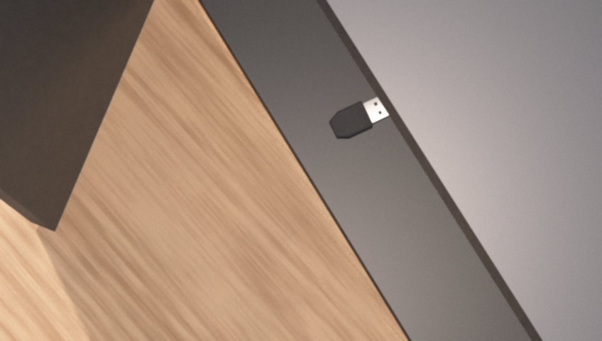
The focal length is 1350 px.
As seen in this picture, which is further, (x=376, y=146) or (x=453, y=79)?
(x=376, y=146)

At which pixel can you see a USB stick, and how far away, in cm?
(357, 118), 71.8 cm

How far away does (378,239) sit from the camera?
0.715 meters

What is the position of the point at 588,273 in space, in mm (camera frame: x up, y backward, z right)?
(-31, -401, 86)

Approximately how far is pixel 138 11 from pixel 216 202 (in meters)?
0.111

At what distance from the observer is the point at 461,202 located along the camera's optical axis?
40.5cm

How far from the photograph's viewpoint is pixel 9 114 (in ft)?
1.832

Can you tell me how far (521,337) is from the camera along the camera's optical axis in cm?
70.6

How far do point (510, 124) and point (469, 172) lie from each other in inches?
0.77

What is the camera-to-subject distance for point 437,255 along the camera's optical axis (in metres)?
0.713

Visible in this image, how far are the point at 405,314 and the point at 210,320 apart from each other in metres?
0.104

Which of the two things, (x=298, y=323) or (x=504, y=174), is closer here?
(x=504, y=174)

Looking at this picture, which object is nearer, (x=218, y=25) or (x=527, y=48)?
(x=527, y=48)

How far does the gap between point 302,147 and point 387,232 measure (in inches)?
2.53

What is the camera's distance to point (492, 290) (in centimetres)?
71.0

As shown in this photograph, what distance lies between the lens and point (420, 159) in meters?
0.417

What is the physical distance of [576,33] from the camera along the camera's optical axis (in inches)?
16.33

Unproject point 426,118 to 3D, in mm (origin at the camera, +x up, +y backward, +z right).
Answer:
(16, -409, 38)
